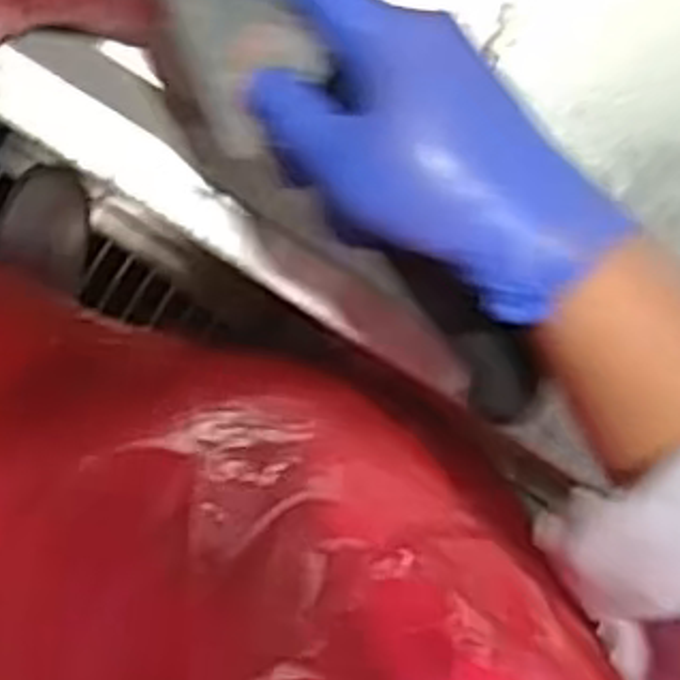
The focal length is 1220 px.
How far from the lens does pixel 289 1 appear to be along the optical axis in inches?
15.54

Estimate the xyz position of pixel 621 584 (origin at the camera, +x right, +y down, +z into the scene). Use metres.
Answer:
(0.080, 0.070, 0.386)

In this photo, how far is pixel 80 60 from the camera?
514 mm

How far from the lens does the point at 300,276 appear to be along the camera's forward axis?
0.54 metres

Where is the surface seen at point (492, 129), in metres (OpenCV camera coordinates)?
(0.047, -0.066, 0.384)

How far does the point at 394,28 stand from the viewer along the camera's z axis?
0.39 meters

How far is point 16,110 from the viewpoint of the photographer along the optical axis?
51.3 centimetres

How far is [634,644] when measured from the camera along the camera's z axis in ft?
1.40

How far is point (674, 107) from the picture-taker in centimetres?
56.3

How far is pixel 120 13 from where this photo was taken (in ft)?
1.69

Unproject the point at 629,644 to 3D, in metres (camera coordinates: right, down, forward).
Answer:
(0.091, 0.096, 0.427)

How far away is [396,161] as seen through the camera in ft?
1.26
